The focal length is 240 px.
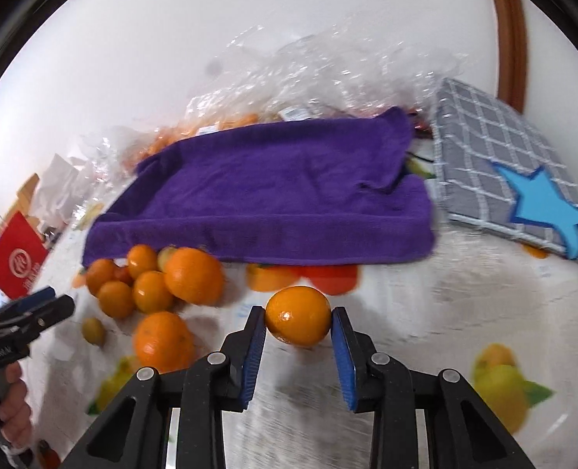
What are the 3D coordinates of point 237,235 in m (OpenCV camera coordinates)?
(-0.036, 0.001, 0.168)

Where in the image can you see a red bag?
[16,260]

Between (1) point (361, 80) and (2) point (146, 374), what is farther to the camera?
(1) point (361, 80)

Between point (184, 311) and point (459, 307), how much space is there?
19.4 cm

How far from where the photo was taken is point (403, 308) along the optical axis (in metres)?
0.133

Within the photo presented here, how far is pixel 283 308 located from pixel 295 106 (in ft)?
1.112

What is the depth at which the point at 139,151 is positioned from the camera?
1.210ft

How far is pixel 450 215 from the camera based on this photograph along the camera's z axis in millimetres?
163

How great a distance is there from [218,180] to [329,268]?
185 millimetres

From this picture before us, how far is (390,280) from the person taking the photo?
0.149 meters

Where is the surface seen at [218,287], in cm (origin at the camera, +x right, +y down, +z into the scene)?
(-4.7, 3.4, 15.0)

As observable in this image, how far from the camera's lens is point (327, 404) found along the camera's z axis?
3.97 inches

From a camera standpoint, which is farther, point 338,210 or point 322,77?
point 322,77

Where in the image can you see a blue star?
(517, 177)

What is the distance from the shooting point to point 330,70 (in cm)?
32.1

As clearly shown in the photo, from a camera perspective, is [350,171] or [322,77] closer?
[350,171]

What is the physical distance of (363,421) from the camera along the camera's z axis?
9.0cm

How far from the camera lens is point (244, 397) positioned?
2.36 inches
